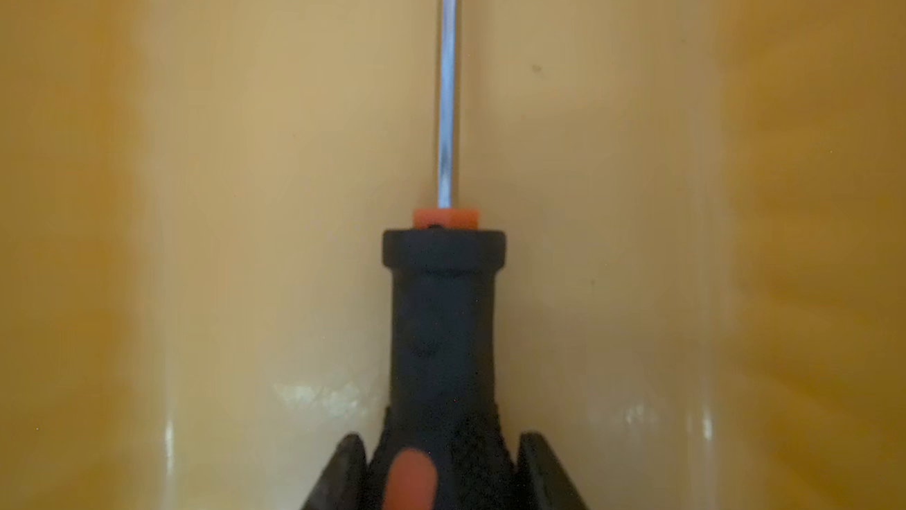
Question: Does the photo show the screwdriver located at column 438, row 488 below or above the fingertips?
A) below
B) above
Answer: A

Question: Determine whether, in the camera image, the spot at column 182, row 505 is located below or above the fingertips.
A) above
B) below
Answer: B

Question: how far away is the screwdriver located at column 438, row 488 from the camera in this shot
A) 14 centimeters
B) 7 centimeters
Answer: B

